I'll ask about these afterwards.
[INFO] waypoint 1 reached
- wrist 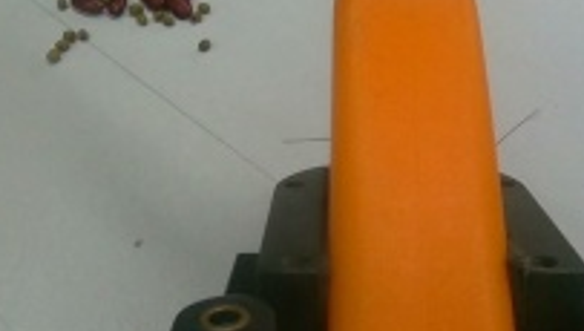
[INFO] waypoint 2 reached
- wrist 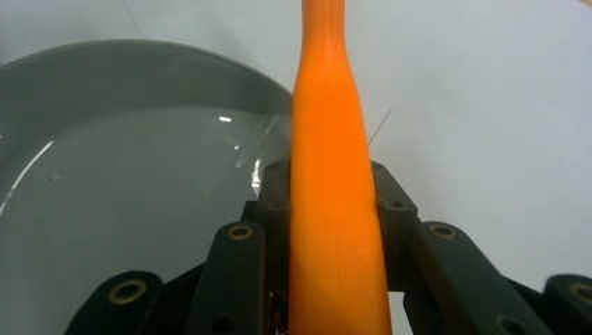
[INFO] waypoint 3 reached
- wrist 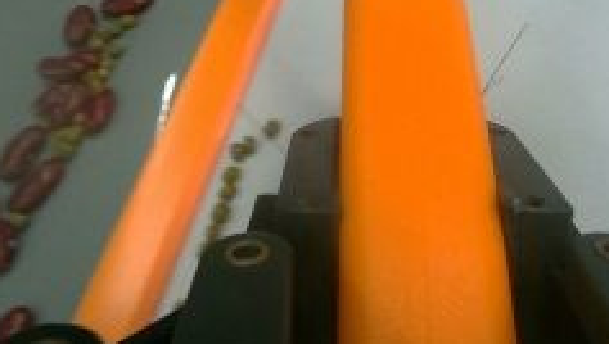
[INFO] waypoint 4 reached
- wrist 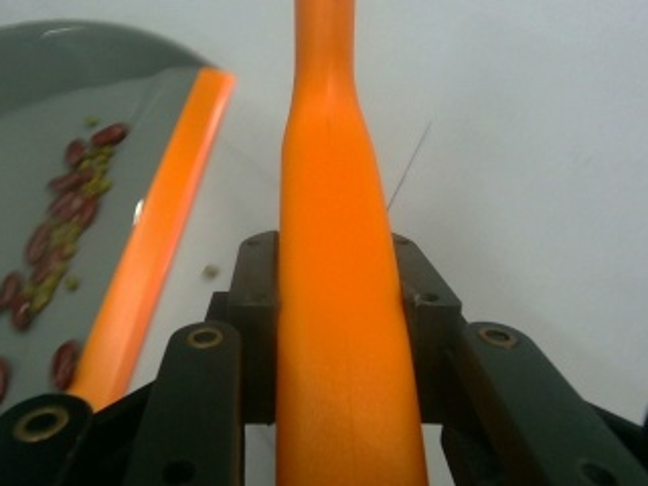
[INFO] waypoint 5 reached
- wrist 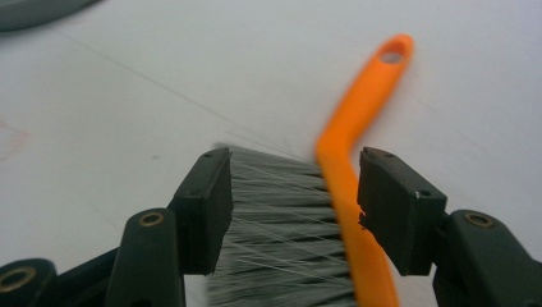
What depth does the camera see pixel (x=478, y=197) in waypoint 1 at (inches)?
3.2 inches

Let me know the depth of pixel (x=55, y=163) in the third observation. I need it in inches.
6.8 inches

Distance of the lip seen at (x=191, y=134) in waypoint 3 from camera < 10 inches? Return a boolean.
true

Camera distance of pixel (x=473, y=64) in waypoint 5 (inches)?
7.5 inches

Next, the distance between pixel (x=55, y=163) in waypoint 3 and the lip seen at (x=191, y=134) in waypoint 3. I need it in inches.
1.7 inches

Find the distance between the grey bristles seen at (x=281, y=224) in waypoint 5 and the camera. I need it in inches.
5.6 inches

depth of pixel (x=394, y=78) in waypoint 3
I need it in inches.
3.6 inches

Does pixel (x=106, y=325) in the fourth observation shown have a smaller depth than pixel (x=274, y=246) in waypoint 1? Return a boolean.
false

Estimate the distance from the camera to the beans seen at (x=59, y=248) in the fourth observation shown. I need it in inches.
6.7 inches

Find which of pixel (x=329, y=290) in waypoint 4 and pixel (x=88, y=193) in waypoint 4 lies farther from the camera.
pixel (x=88, y=193) in waypoint 4

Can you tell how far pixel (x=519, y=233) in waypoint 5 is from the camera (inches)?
5.4 inches

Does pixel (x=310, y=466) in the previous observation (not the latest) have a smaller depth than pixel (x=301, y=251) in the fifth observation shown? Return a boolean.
true

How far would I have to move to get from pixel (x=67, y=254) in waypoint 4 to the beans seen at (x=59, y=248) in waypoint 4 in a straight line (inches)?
0.2 inches

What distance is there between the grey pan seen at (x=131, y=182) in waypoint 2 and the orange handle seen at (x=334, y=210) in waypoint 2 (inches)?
4.7 inches

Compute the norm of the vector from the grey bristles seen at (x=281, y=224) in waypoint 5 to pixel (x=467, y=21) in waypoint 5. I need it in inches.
8.5 inches

